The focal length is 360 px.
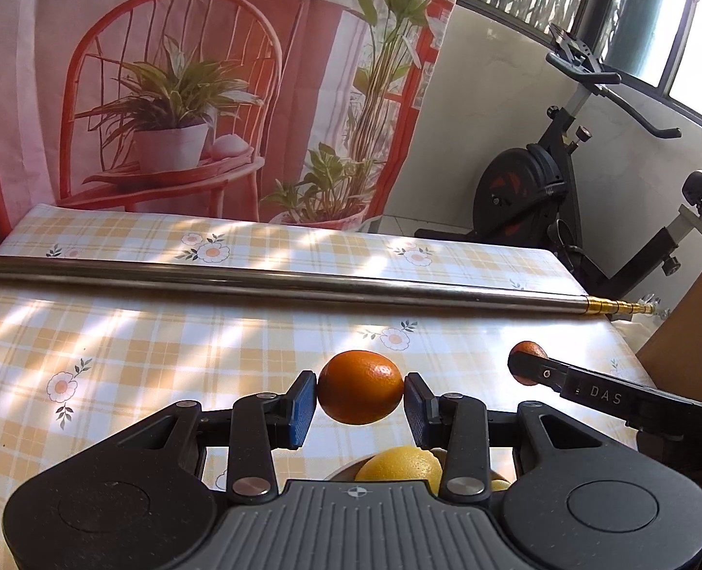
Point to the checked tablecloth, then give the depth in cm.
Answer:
(171, 354), 28.3 cm

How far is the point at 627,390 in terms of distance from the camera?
0.159 m

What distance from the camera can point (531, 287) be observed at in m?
0.507

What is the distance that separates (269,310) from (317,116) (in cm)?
56.1

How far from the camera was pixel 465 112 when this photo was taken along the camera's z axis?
1.309m

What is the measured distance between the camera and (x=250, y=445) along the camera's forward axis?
74mm

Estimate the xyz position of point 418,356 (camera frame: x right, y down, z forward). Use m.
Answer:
(0.066, 0.070, 0.350)

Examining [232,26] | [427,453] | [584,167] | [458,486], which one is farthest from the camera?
[584,167]

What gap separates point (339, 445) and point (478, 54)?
1.456 m

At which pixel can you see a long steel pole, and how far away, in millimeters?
[316, 283], 362 millimeters

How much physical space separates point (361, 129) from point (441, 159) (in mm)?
683

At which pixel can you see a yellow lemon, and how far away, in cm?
(399, 465), 20.1 cm

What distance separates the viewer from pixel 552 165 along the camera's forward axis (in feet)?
3.411

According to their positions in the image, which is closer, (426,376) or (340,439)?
(340,439)

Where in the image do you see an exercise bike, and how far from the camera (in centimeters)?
(559,184), 100.9 centimeters

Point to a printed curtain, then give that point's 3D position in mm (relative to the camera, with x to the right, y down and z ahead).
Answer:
(171,87), at (-292, -322, 474)

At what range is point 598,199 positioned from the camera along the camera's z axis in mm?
1104

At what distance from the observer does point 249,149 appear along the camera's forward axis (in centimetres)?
67.8

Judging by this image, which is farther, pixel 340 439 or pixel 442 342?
pixel 442 342

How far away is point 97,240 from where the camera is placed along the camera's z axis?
1.202ft

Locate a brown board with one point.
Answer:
[695,315]

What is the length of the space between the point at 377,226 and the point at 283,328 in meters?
0.913

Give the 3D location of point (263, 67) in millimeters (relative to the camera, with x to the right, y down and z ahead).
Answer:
(-162, -401, 570)
